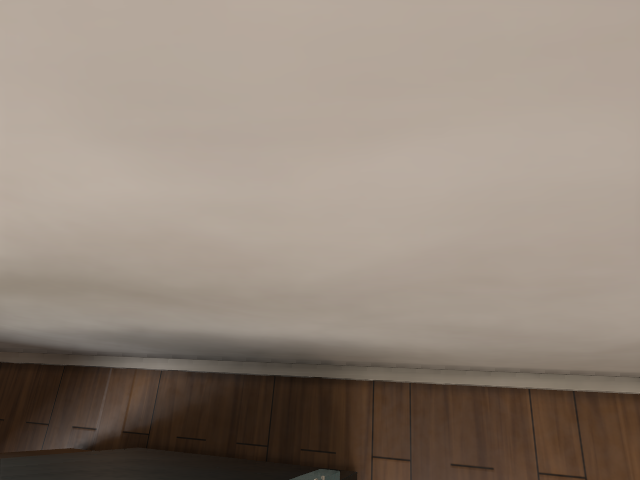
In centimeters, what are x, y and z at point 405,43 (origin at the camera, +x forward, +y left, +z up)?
(21.0, -4.2, 9.6)

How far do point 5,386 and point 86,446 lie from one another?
0.584m

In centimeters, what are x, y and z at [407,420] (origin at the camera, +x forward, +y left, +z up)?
(149.8, -30.4, -62.8)

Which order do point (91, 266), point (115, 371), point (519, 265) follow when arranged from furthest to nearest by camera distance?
point (115, 371) → point (91, 266) → point (519, 265)

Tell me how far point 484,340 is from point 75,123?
34.88 inches

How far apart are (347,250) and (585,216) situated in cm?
22.8

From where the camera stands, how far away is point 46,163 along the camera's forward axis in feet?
1.129

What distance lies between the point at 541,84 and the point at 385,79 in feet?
0.270

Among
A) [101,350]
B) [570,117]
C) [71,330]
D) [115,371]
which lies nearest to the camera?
[570,117]

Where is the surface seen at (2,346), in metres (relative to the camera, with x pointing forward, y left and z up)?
(1.847, 1.361, -0.457)

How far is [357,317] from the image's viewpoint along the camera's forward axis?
80.8 cm

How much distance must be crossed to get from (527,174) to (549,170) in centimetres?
1.4

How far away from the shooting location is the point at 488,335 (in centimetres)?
88.4

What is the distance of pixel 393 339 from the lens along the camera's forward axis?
3.307ft

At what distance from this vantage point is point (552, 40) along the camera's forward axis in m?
0.203

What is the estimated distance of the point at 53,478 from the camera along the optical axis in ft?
3.219

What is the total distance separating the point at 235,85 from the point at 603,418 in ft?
5.186

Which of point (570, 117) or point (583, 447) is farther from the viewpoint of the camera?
point (583, 447)

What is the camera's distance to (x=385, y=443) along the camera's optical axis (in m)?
1.491

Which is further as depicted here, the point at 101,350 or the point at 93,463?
the point at 101,350

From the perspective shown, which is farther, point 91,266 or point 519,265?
point 91,266

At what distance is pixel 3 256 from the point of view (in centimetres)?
59.3

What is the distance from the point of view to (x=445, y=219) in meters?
0.390
